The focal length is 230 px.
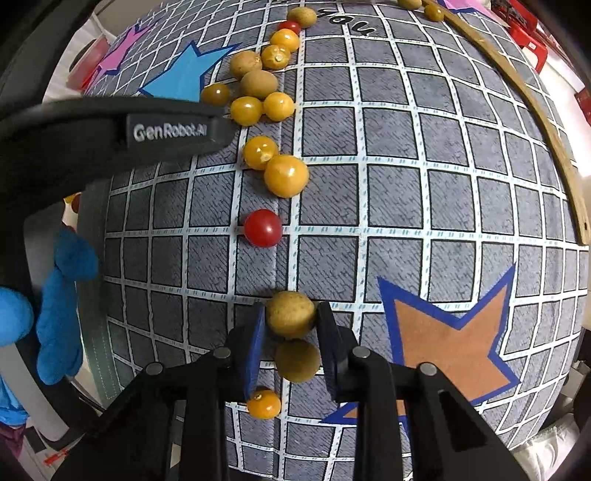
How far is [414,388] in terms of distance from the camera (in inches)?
2.39

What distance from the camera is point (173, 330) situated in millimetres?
149

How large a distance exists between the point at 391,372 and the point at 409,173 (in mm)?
106

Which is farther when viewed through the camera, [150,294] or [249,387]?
[150,294]

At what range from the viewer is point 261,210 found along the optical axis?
122mm

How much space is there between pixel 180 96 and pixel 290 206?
0.15m

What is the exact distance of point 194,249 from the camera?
145 mm

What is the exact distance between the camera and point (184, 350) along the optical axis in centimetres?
14.7

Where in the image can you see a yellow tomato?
(263, 403)

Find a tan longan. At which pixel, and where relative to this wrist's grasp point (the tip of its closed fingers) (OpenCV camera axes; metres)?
[291, 313], offset (-0.001, -0.006, -0.021)

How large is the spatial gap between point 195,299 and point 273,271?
61 millimetres

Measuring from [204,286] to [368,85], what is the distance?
177mm

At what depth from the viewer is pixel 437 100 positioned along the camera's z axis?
0.11 metres

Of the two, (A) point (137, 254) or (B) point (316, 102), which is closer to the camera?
(B) point (316, 102)

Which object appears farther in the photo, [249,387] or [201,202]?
[201,202]

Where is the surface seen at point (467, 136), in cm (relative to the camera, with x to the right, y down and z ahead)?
(11.9, -7.8, 10.3)

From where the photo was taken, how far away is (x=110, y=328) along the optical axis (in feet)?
0.56

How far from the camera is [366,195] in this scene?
0.12 meters

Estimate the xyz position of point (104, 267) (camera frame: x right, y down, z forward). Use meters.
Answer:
(-0.186, 0.015, 0.171)
